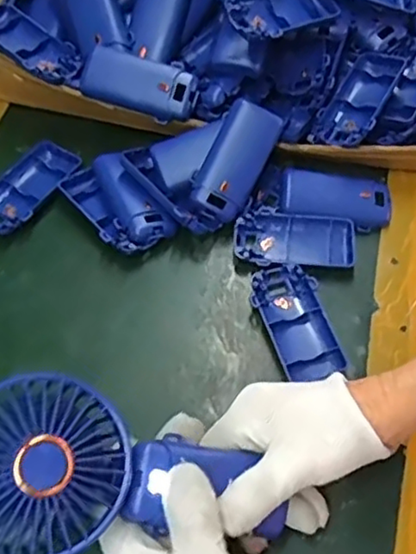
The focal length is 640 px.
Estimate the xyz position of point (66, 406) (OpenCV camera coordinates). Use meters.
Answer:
(-0.070, 0.065, 0.334)

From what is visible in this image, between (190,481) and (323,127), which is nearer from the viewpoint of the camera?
(190,481)

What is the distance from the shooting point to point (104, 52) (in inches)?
21.14

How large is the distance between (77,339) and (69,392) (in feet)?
0.480

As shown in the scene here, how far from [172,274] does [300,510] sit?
0.684 ft

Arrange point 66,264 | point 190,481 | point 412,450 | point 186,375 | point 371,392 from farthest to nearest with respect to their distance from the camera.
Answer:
1. point 66,264
2. point 186,375
3. point 412,450
4. point 371,392
5. point 190,481

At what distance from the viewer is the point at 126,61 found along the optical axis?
0.535 meters

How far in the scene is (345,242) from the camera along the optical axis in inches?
20.10

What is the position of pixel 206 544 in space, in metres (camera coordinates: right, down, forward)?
(0.000, 0.132, 0.322)

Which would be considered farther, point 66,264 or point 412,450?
point 66,264

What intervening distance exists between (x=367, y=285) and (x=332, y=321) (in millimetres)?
47

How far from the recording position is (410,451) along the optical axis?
0.418 m

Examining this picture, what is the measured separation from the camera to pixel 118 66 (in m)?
0.535

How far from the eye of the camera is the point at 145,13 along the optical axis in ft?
1.837

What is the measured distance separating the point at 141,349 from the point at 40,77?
0.795 ft

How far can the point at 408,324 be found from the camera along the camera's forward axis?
477 millimetres

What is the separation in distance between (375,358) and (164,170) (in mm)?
222

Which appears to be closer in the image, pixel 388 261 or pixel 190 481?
pixel 190 481

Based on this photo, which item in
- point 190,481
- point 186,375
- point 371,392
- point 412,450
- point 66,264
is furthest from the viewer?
point 66,264

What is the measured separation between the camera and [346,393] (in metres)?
0.368

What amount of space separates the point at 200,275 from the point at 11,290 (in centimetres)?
14.1

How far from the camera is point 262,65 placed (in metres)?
0.531

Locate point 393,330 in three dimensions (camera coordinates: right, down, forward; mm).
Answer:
(139, 40, 475)
